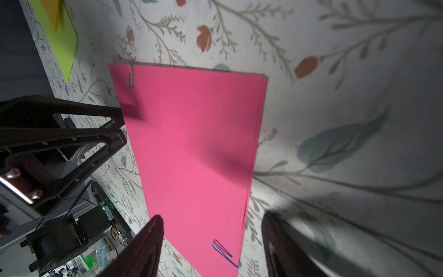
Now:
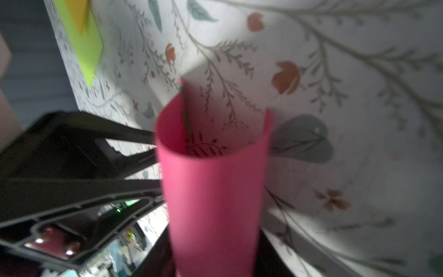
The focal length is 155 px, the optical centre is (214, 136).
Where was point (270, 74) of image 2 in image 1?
[194, 37]
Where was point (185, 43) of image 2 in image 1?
[139, 24]
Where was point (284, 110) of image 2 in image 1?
[207, 64]
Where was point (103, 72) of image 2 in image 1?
[79, 65]
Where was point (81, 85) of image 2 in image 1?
[60, 84]
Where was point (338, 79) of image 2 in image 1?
[230, 32]
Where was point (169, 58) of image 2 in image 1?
[130, 39]
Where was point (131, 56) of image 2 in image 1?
[101, 44]
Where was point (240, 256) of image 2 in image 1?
moved
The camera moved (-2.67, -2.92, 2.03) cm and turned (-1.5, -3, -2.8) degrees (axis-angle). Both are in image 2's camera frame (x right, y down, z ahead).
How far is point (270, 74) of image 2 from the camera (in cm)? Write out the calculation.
Match in image 1: (194, 37)
Lens distortion: small, but non-square pixels can throw off triangulation
Depth by eye ≈ 6.4 cm
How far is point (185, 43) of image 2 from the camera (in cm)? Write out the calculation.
Match in image 1: (139, 24)
Lens distortion: small, but non-square pixels can throw off triangulation
Depth by eye ≈ 9.1 cm
